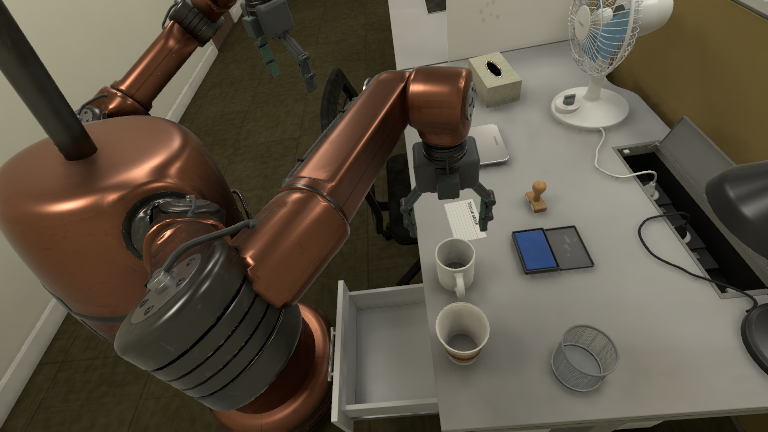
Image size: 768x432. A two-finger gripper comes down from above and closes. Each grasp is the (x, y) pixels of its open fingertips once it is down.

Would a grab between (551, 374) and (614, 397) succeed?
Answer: No

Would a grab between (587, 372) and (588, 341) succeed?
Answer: No

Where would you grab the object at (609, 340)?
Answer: [[559, 336], [612, 376]]

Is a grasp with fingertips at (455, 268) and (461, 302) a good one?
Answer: Yes

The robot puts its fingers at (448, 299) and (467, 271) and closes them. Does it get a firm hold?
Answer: No

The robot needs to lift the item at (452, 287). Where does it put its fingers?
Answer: [[436, 276], [477, 272]]

